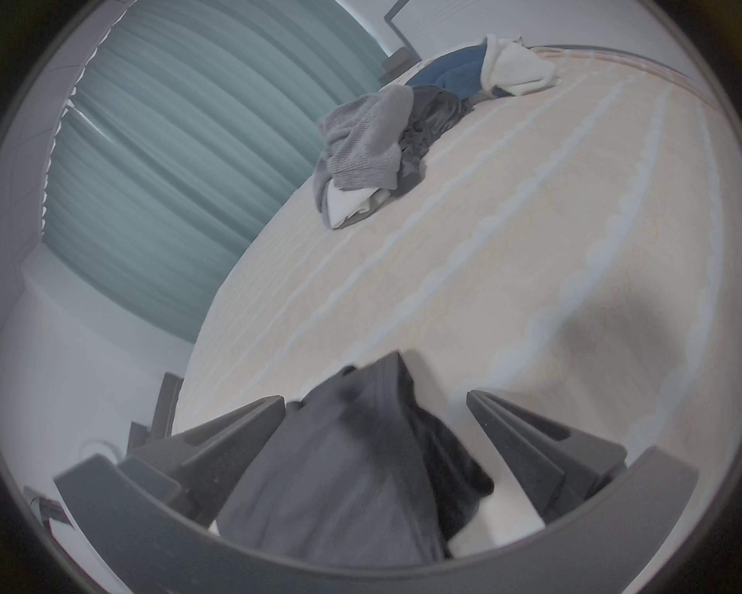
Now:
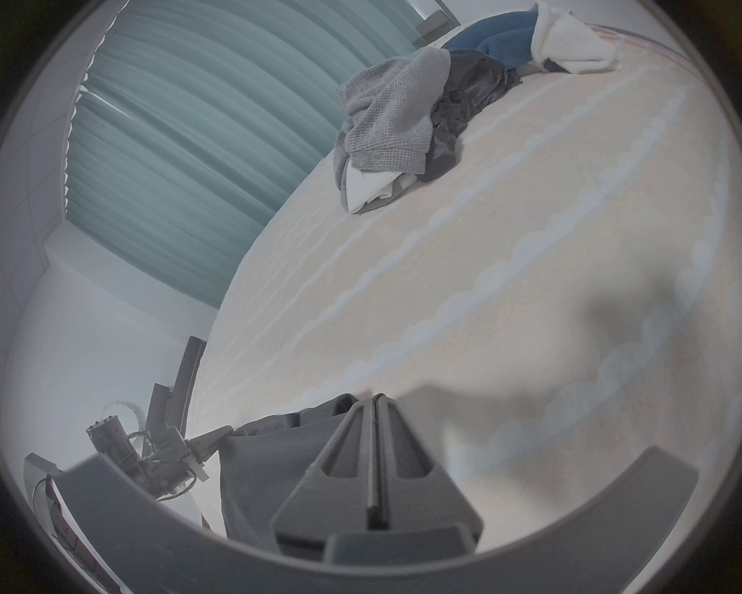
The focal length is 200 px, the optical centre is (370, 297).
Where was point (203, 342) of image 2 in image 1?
[180, 379]
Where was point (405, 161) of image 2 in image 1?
[380, 178]
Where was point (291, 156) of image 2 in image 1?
[266, 187]
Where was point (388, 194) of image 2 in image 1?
[367, 208]
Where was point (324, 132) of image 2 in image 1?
[296, 165]
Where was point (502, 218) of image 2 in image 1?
[460, 212]
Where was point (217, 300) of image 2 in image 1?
[192, 334]
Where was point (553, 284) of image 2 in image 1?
[505, 247]
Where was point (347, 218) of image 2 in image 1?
[330, 233]
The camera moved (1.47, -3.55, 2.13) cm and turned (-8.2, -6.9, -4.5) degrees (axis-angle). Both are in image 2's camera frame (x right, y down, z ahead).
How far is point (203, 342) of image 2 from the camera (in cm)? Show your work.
Match in image 1: (180, 379)
Lens distortion: too large to triangulate
Depth by eye ≈ 190.2 cm
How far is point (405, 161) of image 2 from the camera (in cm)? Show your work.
Match in image 1: (380, 178)
Lens distortion: too large to triangulate
Depth by eye ≈ 16.3 cm
